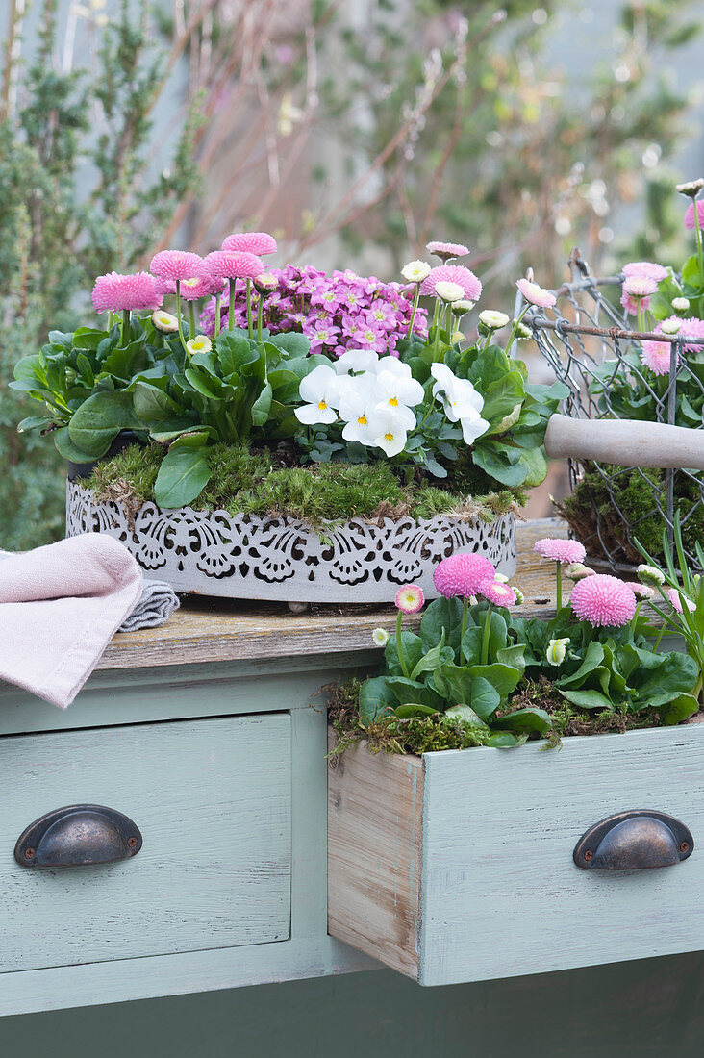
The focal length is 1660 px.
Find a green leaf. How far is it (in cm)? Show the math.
Pixel: (103, 421)
Edge pixels: (75, 444), (132, 395)
Size in the image = √((132 - 75)² + (444 - 395)²) = 75 px
Physical size ≈ 5.6 cm
Depth = focal length × physical size / size in the image = 1660 × 5.6 / 75 = 123.9 cm
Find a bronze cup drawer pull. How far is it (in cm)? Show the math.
Pixel: (79, 838)
Edge pixels: (14, 845), (138, 832)
Size in the image = √((138 - 14)² + (845 - 832)²) = 125 px
Physical size ≈ 8.6 cm
Depth = focal length × physical size / size in the image = 1660 × 8.6 / 125 = 114.2 cm
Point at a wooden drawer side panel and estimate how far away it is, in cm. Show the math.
Pixel: (375, 856)
Edge pixels: (363, 746), (386, 964)
Size in the image = √((386 - 363)² + (964 - 746)²) = 219 px
Physical size ≈ 15.4 cm
Depth = focal length × physical size / size in the image = 1660 × 15.4 / 219 = 116.7 cm
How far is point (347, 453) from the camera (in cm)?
122.8
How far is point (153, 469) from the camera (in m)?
1.234
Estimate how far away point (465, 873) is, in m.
1.129
